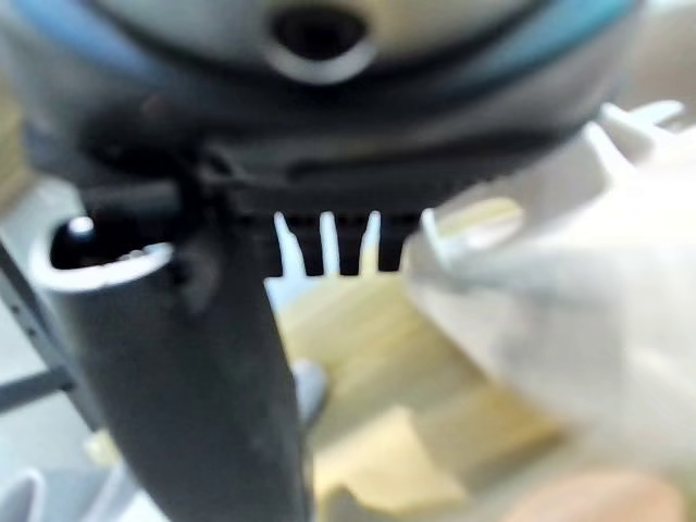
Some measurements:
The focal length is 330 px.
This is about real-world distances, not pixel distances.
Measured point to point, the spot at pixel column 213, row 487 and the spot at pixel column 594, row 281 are 12 cm apart.
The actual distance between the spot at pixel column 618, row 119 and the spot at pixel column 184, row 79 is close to 16 cm.
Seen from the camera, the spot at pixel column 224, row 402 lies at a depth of 7 cm.
